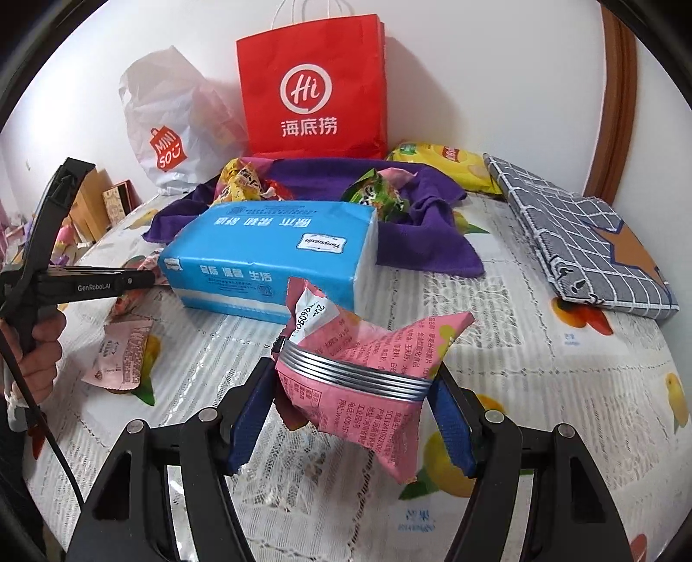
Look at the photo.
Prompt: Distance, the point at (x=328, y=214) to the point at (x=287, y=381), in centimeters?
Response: My estimate is 12.0 cm.

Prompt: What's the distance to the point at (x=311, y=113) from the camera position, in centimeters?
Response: That's 33.3 cm.

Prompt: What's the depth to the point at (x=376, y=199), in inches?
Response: That's 9.7 in.

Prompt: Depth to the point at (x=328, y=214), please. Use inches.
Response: Approximately 6.9 in.

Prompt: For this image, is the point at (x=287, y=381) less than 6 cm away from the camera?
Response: no

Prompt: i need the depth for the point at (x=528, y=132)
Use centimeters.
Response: The point at (x=528, y=132) sits about 35.0 cm away.

